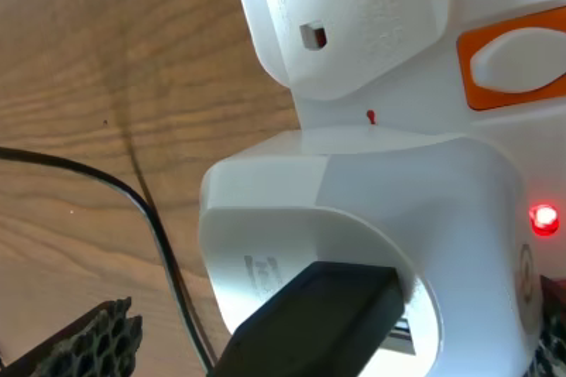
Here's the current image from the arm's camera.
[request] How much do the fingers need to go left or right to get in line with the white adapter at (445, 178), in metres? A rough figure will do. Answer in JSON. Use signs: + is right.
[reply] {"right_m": 0.02}
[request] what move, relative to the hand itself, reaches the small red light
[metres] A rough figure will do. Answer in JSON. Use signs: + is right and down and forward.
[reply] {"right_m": 0.05, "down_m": -0.02, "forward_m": 0.01}
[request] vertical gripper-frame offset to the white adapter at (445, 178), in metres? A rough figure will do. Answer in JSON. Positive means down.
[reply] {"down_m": -0.04}
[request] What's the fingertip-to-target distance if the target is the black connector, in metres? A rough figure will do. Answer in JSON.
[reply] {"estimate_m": 0.04}
